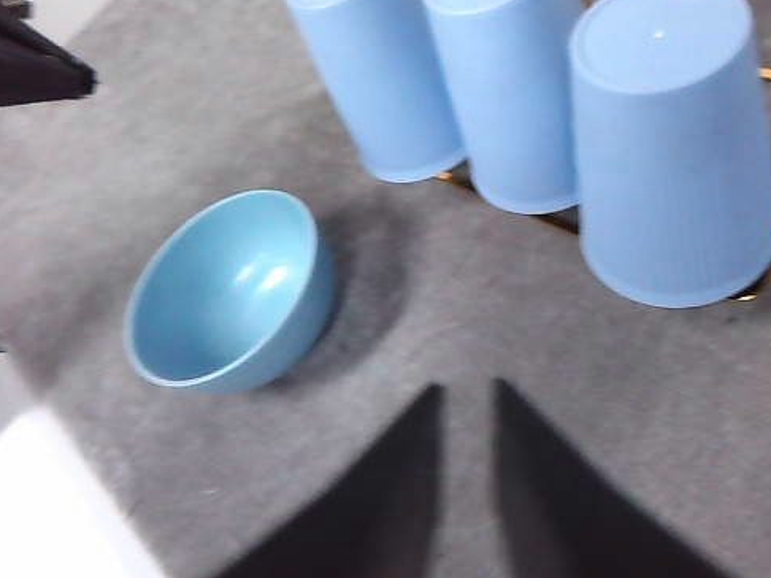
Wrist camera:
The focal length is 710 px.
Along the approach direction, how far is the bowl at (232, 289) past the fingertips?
Still 29.2 cm.
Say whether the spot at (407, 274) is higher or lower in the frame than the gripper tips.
In the frame, the spot at (407, 274) appears higher than the gripper tips.
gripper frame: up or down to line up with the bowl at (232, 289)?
It's down.
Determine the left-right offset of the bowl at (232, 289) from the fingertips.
My estimate is 14.2 cm to the left.
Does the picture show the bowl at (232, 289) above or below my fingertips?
The bowl at (232, 289) appears above the fingertips in the picture.
